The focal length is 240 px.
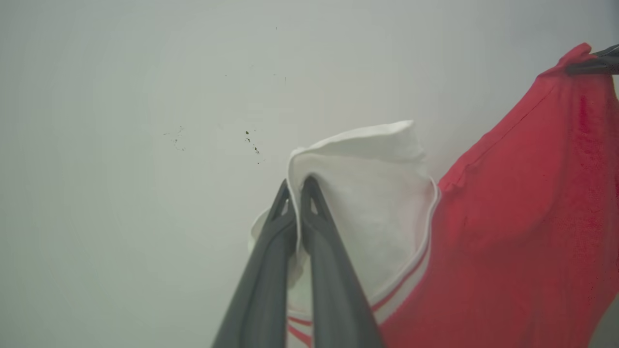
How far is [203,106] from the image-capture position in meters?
0.37

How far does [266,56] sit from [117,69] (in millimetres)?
222

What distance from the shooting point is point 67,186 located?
1.091ft

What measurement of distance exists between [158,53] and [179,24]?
0.179 ft

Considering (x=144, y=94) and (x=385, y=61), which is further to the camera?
(x=385, y=61)

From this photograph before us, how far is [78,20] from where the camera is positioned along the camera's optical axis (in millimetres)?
326

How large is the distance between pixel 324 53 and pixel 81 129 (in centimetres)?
38.9

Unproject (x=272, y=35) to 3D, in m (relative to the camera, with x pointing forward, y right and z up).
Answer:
(0.369, -0.061, 0.204)

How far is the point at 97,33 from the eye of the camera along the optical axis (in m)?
0.33

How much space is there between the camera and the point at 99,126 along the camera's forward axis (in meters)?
0.34

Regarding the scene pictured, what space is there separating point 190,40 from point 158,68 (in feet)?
0.21

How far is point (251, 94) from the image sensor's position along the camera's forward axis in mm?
377

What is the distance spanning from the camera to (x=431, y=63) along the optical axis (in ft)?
1.39

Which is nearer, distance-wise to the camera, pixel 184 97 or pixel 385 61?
pixel 184 97

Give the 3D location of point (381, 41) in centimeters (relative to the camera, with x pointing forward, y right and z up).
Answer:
(40.2, 11.9, 21.1)

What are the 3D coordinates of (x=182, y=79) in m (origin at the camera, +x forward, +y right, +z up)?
(0.356, -0.197, 0.130)

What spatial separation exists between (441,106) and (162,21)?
1.571ft

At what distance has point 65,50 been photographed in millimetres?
327

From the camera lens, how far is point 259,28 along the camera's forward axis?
0.37 metres

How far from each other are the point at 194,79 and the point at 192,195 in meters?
0.18
